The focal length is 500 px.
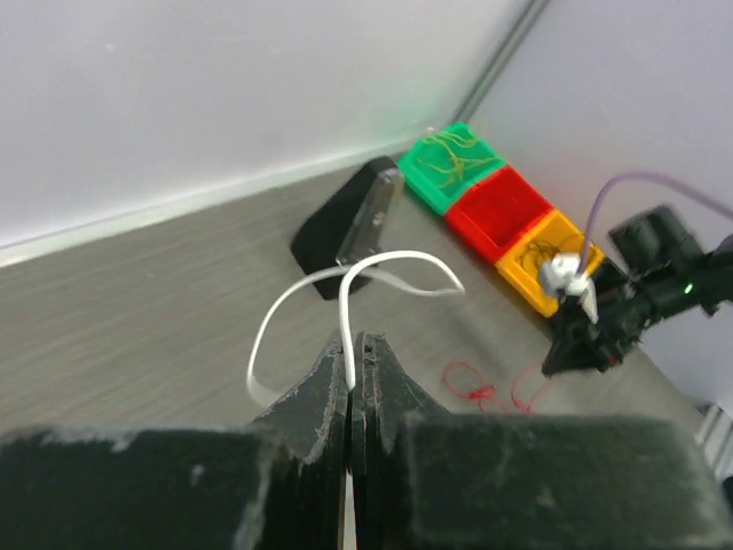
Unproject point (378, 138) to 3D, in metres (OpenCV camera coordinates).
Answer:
(0.022, -0.255, 0.925)

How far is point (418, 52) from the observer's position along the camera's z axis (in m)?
0.782

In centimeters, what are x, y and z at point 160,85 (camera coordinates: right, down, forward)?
(-22.4, -20.6, 53.6)

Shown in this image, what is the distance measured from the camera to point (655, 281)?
551mm

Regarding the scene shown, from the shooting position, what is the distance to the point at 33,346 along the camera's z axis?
1.669 ft

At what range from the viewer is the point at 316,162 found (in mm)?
849

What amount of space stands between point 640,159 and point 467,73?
34.7 cm

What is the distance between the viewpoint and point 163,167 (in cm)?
63.6

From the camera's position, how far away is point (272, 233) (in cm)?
71.8

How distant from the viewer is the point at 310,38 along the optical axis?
0.617m

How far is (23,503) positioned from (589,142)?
0.990 m

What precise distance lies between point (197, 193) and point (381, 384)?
67.5cm

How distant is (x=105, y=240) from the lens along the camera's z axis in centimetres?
61.0

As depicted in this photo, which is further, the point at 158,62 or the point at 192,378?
the point at 192,378

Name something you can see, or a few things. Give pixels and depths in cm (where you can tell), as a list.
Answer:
- red bin (479, 229): 83.1 cm
- white cable (340, 292)
- green bin (433, 195): 85.1 cm
- yellow bin (517, 276): 81.1 cm

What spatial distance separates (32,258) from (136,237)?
0.115 metres

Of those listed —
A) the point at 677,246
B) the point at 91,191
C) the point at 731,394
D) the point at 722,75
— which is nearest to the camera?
the point at 677,246

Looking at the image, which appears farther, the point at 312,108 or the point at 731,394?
the point at 731,394
